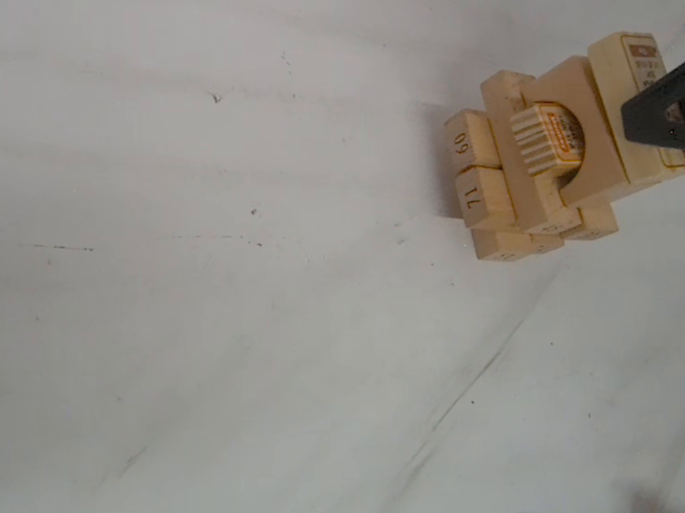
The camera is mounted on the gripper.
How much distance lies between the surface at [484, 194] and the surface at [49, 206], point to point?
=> About 7.8 inches
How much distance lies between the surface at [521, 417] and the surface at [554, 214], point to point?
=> About 3.5 inches
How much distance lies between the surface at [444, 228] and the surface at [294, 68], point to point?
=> About 4.2 inches
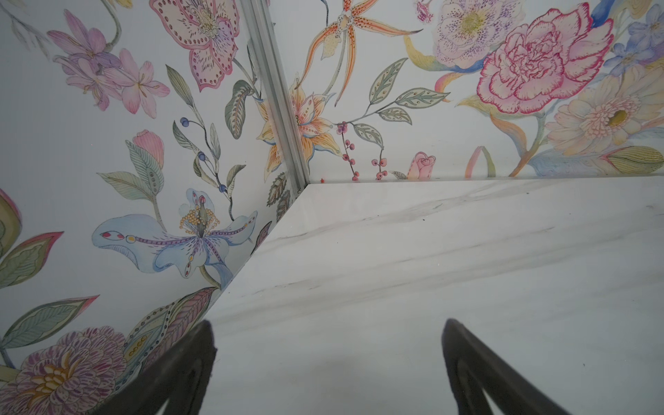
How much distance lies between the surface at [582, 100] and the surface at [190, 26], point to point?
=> About 23.4 inches
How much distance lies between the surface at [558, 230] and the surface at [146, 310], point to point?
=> About 20.1 inches
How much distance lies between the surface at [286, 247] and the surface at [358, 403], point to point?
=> About 8.6 inches
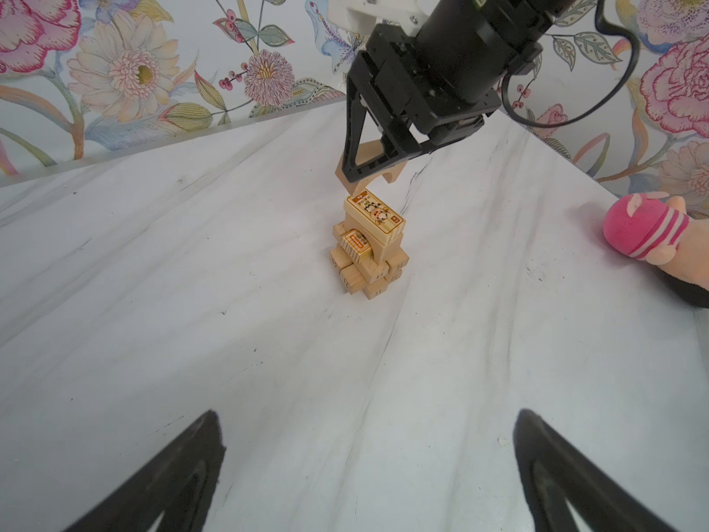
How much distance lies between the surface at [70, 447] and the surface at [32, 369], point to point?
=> About 3.2 inches
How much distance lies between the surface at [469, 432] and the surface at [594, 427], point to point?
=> About 5.2 inches
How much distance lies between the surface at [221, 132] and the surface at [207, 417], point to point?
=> About 18.8 inches
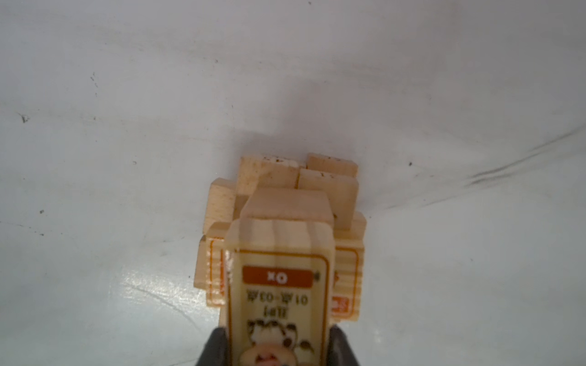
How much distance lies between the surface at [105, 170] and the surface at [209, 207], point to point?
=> About 3.0 inches
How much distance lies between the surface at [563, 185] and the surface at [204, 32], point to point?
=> About 7.8 inches
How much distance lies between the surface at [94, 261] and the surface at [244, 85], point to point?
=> About 5.4 inches
